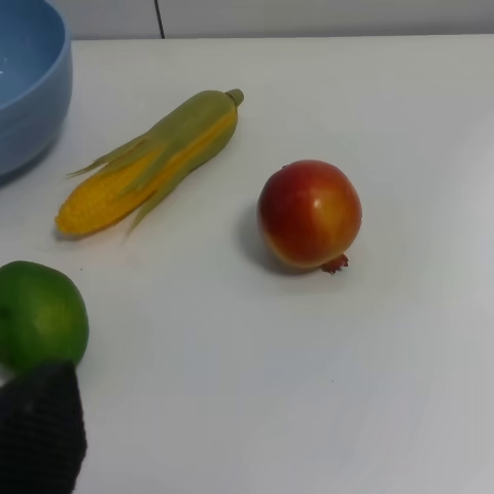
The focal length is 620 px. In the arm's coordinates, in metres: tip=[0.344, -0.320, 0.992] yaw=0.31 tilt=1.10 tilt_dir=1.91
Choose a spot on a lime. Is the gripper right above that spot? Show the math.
Lime: pixel (44, 324)
Spot straight below the gripper: below the picture
Error right in the picture ≈ -0.182 m
Error up in the picture ≈ 0.156 m
Picture right, in the arm's axes = (cos(yaw), sin(yaw)) = (cos(0.31), sin(0.31)) = (0.952, 0.305)
Picture up, in the arm's axes = (-sin(yaw), cos(yaw)) = (-0.305, 0.952)
Move = error right × picture right + error up × picture up = -0.182 × (0.952, 0.305) + 0.156 × (-0.305, 0.952) = (-0.221, 0.093) m
New position = tip + move = (0.344, -0.320) + (-0.221, 0.093) = (0.123, -0.227) m
Length of the move = √((-0.221)² + 0.093²) = 0.240 m
Lined up (within 0.02 m)? 0.240 ≥ 0.02, so no
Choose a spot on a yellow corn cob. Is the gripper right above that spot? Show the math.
Yellow corn cob: pixel (142, 170)
Spot straight below the gripper: below the picture
Error right in the picture ≈ -0.158 m
Error up in the picture ≈ 0.309 m
Picture right, in the arm's axes = (cos(yaw), sin(yaw)) = (cos(0.31), sin(0.31)) = (0.952, 0.305)
Picture up, in the arm's axes = (-sin(yaw), cos(yaw)) = (-0.305, 0.952)
Move = error right × picture right + error up × picture up = -0.158 × (0.952, 0.305) + 0.309 × (-0.305, 0.952) = (-0.245, 0.246) m
New position = tip + move = (0.344, -0.320) + (-0.245, 0.246) = (0.099, -0.074) m
Length of the move = √((-0.245)² + 0.246²) = 0.347 m
Lined up (within 0.02 m)? 0.347 ≥ 0.02, so no
